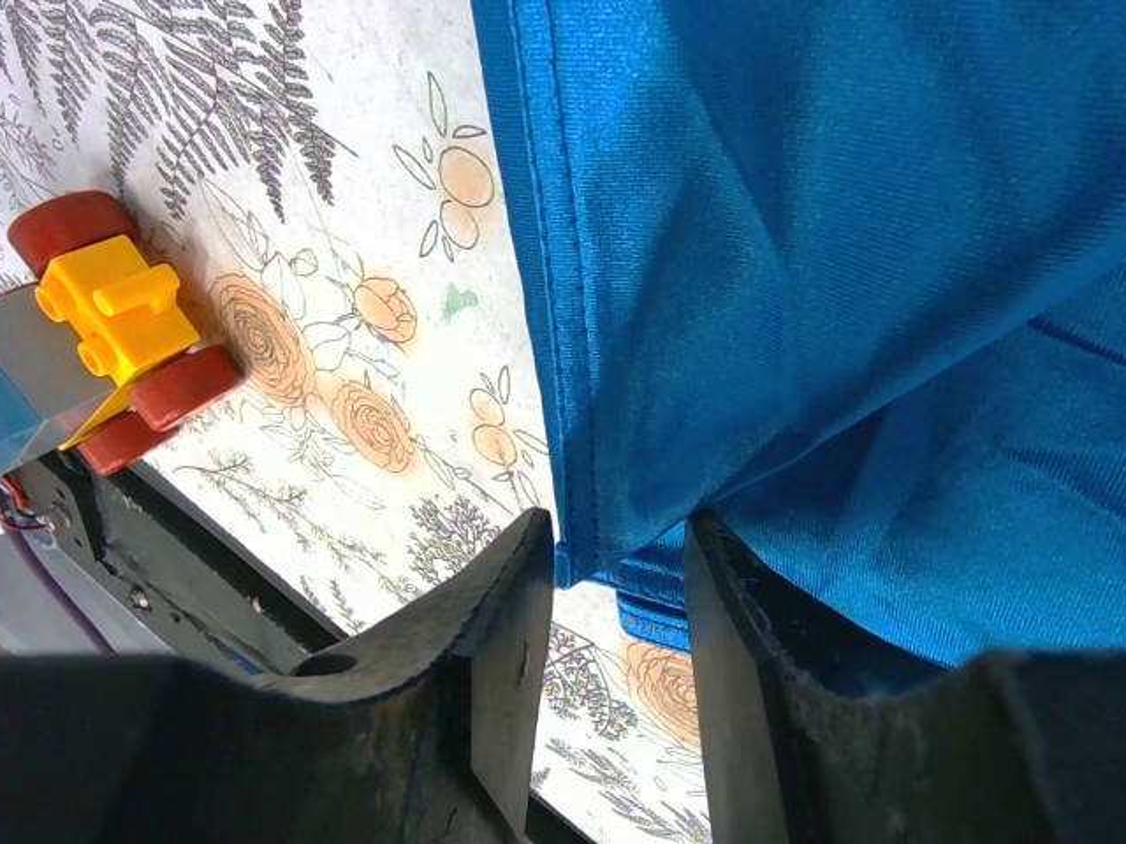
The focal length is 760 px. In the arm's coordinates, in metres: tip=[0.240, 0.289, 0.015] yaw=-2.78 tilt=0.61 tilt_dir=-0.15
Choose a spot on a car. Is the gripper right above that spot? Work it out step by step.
Car: at (62, 352)
Going straight down, the gripper lands at: (626, 514)
Error right in the picture ~ -0.149 m
Error up in the picture ~ 0.010 m
Picture right, in the arm's axes = (cos(yaw), sin(yaw)) = (cos(-2.78), sin(-2.78)) = (-0.935, -0.354)
Picture up, in the arm's axes = (-sin(yaw), cos(yaw)) = (0.354, -0.935)
Move = error right * picture right + error up * picture up = -0.149 * (-0.935, -0.354) + 0.010 * (0.354, -0.935) = (0.143, 0.043) m
Target = tip + move = (0.240, 0.289) + (0.143, 0.043) = (0.383, 0.332) m
Length of the move = sqrt(0.143**2 + 0.043**2) = 0.149 m
Lined up (within 0.02 m)? 0.149 >= 0.02, so no
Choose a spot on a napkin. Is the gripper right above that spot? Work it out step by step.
Napkin: at (959, 264)
Going straight down, the gripper lands at: (626, 514)
Error right in the picture ~ 0.050 m
Error up in the picture ~ 0.061 m
Picture right, in the arm's axes = (cos(yaw), sin(yaw)) = (cos(-2.78), sin(-2.78)) = (-0.935, -0.354)
Picture up, in the arm's axes = (-sin(yaw), cos(yaw)) = (0.354, -0.935)
Move = error right * picture right + error up * picture up = 0.050 * (-0.935, -0.354) + 0.061 * (0.354, -0.935) = (-0.025, -0.075) m
Target = tip + move = (0.240, 0.289) + (-0.025, -0.075) = (0.215, 0.214) m
Length of the move = sqrt((-0.025)**2 + (-0.075)**2) = 0.079 m
Lined up (within 0.02 m)? 0.079 >= 0.02, so no
